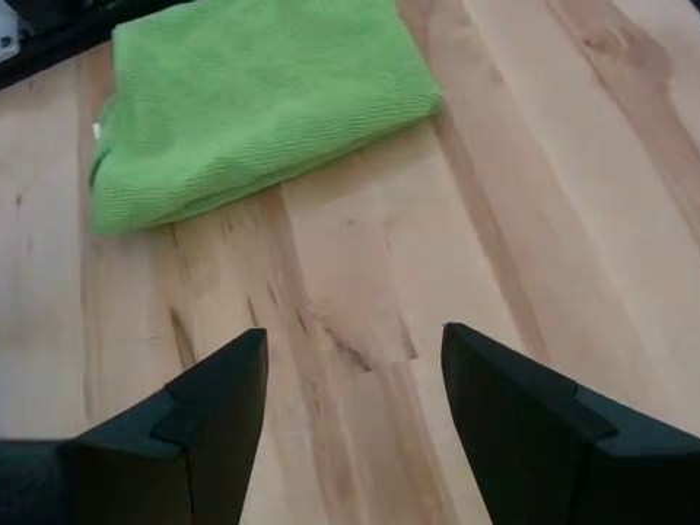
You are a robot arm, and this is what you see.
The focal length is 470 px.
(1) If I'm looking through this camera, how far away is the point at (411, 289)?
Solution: About 22.9 centimeters.
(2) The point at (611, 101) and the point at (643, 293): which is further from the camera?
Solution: The point at (611, 101).
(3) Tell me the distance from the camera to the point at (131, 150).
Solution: About 26.0 centimeters.
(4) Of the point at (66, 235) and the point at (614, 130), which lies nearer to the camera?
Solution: The point at (614, 130).
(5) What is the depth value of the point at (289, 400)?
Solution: About 22.2 centimeters.
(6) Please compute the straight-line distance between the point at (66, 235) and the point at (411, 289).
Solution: About 22.1 centimeters.
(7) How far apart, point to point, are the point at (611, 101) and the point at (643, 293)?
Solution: About 10.0 centimeters.
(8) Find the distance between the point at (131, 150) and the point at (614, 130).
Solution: About 25.2 centimeters.
